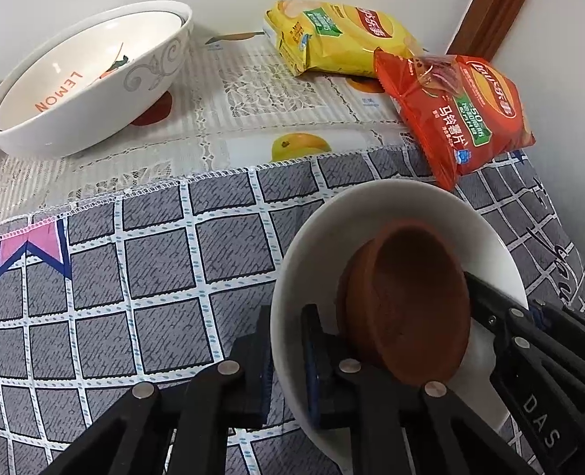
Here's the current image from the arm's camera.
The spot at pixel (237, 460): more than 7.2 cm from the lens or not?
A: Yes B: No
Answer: A
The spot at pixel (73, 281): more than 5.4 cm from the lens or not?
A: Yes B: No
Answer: A
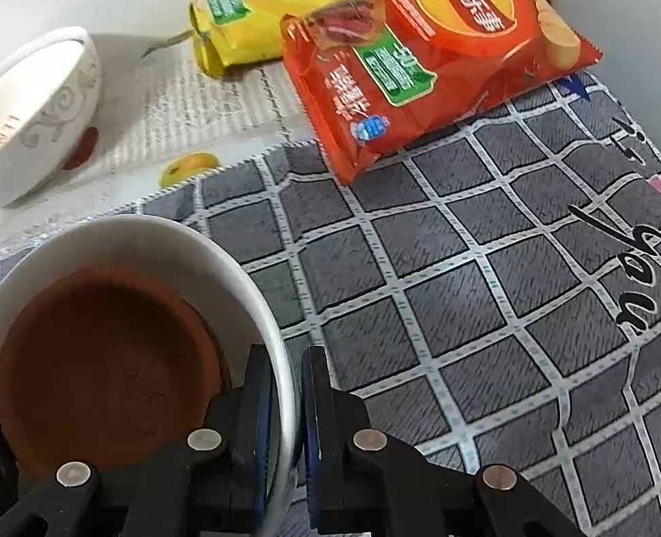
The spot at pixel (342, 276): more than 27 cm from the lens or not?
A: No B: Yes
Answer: A
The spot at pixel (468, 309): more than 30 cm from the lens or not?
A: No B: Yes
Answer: A
